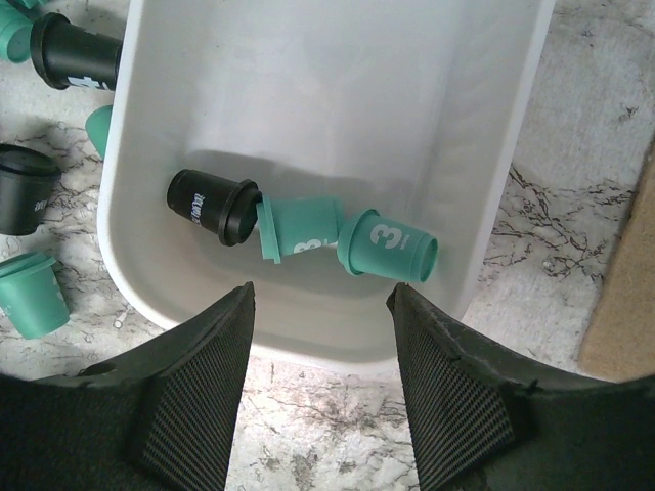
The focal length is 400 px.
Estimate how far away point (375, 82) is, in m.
0.221
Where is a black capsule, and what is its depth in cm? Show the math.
Position in the image: (210, 205)
Endpoints: (167, 195), (256, 217)
Span in the image = √((256 − 167)² + (217 − 195)²) = 92 px
Physical span ≈ 4.7 cm
Depth = focal length × physical span / span in the image = 400 × 4.7 / 92 = 20.4 cm
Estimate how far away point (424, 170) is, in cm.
22.7
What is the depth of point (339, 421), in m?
0.246
